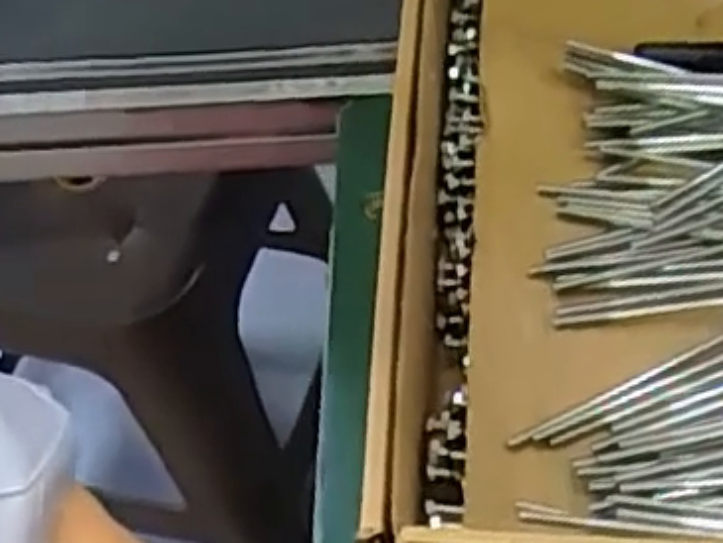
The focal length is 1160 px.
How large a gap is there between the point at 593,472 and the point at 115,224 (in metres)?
0.618

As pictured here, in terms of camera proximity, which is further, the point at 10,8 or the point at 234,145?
the point at 10,8

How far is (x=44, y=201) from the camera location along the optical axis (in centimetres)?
97.7

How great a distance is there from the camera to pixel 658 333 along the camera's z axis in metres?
0.488

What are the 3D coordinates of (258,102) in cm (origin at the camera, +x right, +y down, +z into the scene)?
(-5.9, -9.7, 66.1)

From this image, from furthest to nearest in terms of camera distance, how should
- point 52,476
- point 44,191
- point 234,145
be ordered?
1. point 44,191
2. point 234,145
3. point 52,476

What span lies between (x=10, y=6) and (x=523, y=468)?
1.744ft

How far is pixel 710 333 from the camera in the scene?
0.488 meters

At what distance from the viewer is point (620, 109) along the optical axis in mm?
547

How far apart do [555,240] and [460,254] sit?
1.67 inches

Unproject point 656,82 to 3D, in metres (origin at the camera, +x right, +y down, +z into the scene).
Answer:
(0.143, -0.092, 0.553)

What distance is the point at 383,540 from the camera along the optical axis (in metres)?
0.395

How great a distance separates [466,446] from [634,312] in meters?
0.094

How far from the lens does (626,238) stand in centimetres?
51.2

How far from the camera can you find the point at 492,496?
456 mm

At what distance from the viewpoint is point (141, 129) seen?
678mm

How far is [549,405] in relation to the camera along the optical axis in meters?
0.470

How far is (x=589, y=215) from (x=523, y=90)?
0.284 ft

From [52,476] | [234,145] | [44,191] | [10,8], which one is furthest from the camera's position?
[44,191]

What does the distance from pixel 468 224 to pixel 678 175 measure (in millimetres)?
101

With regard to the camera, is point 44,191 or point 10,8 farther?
point 44,191

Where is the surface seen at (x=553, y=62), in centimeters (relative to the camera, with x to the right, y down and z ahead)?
(9.9, -10.8, 58.8)
